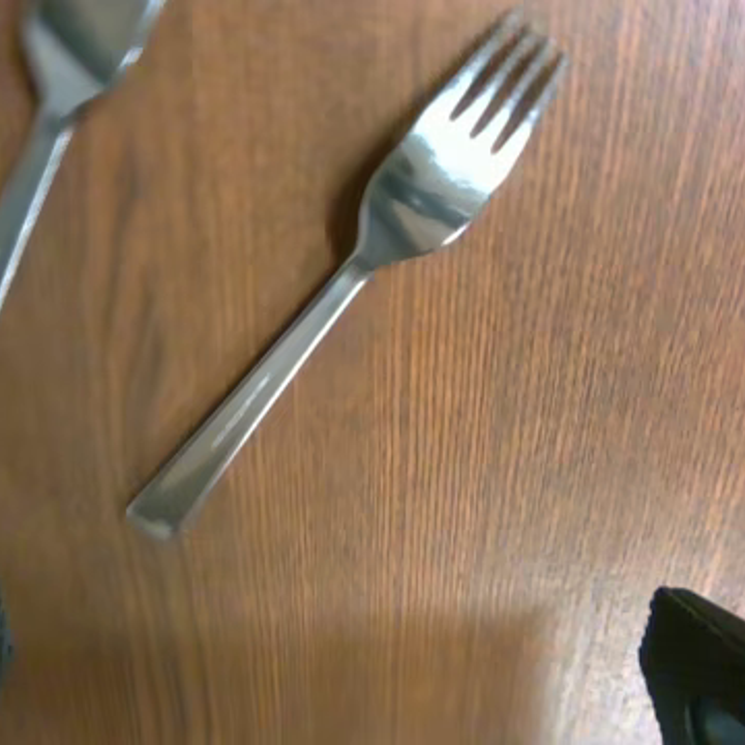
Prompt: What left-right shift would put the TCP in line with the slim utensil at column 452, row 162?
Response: Should be 3.3 cm right.

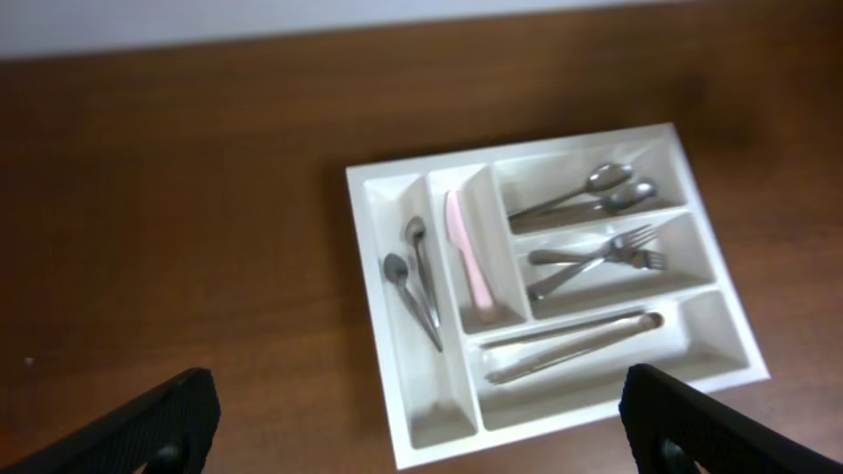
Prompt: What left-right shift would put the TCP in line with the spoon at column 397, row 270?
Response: Should be 3.1 cm left.

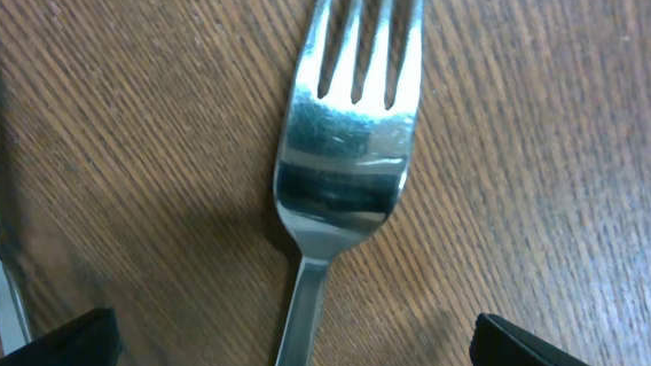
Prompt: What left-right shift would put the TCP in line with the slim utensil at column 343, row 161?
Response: Should be 1.1 cm right.

